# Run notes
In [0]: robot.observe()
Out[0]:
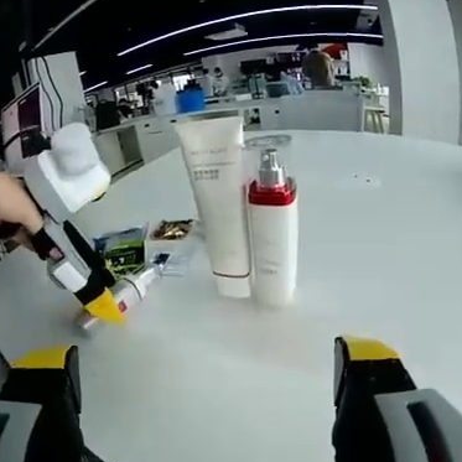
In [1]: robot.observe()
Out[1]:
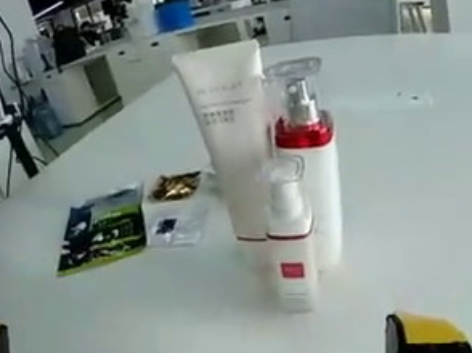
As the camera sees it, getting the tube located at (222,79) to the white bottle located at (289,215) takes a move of 3.6 cm right, 8.6 cm down and 2.6 cm back.
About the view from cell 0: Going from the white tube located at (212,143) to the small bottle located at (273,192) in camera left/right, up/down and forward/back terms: 4.7 cm right, 4.3 cm down and 0.9 cm back.
